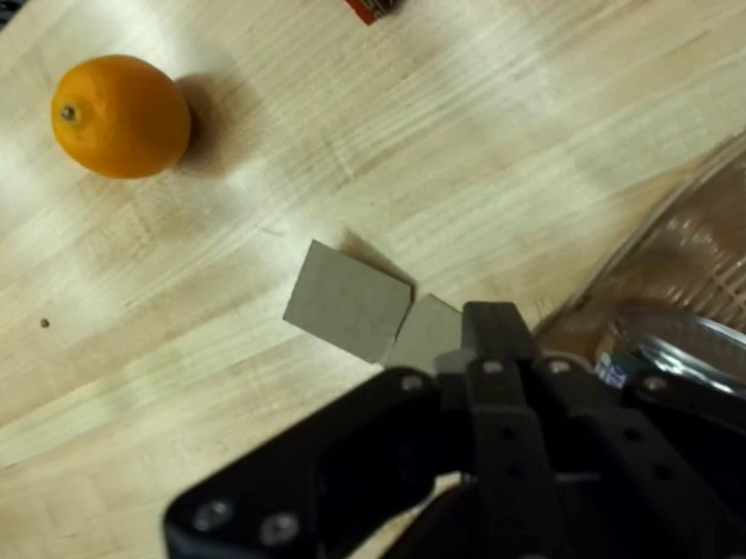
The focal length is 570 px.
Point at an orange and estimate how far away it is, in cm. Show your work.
Position in the image: (120, 105)
Edge pixels: (121, 55), (121, 178)
Apparent size = 178 − 55 = 123 px
Physical size ≈ 5.2 cm
Depth = focal length × physical size / apparent size = 570 × 5.2 / 123 = 24.1 cm
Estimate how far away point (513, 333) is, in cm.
14.4
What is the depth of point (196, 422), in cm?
31.9
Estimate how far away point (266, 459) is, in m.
0.095
